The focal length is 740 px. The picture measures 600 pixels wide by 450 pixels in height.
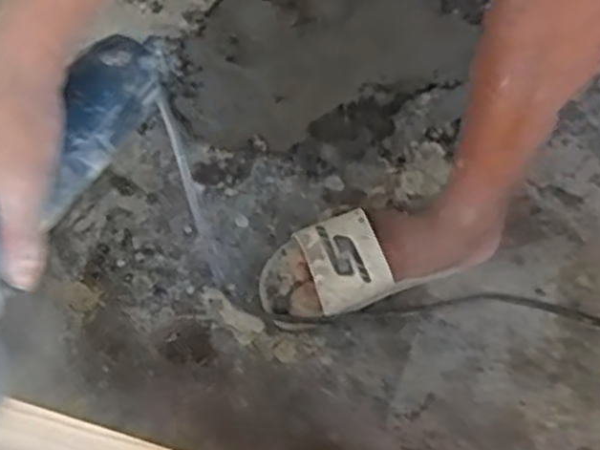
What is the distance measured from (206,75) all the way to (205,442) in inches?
19.85

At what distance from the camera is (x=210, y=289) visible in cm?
81.7

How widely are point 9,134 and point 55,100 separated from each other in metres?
0.033

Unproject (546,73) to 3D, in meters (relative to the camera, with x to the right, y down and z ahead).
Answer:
(0.192, -0.120, 0.636)

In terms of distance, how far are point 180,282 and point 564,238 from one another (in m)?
0.454

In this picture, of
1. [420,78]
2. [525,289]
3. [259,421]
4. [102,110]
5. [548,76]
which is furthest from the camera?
[420,78]

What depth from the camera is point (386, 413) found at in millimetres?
771

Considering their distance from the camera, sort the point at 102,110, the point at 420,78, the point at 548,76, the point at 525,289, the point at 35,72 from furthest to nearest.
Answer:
the point at 420,78
the point at 525,289
the point at 548,76
the point at 102,110
the point at 35,72

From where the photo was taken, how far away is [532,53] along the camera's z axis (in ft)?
2.029

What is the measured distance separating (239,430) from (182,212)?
271mm

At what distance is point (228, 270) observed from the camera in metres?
0.832

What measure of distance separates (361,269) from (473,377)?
164 mm

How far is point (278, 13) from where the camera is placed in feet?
3.554

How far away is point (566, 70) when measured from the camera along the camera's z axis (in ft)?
2.093

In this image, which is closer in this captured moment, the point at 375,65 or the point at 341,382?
the point at 341,382

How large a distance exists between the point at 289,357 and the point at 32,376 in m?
0.272

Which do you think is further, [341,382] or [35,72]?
[341,382]

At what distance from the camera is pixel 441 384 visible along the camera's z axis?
0.797m

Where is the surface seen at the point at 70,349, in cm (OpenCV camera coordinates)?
(-24.2, 13.1, 75.2)

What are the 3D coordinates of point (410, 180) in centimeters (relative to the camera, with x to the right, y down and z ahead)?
(13.1, -5.4, 94.1)

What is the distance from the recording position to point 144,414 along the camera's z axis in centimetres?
72.9

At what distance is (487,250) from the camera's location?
0.848 m
